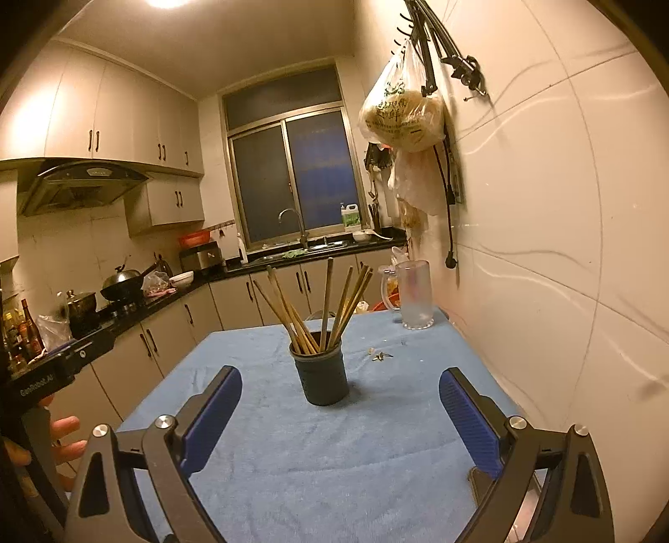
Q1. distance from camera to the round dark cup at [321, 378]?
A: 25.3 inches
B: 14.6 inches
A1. B

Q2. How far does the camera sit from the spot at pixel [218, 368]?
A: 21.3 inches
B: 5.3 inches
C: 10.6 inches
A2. A

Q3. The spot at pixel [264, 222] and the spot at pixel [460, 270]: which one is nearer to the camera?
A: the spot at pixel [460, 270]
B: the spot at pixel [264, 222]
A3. A

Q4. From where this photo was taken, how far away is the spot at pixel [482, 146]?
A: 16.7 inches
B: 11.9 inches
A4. A

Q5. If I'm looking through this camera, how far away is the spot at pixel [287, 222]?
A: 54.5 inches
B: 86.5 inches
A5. B

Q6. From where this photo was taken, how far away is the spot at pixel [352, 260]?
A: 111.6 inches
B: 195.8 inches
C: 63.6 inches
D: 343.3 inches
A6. C

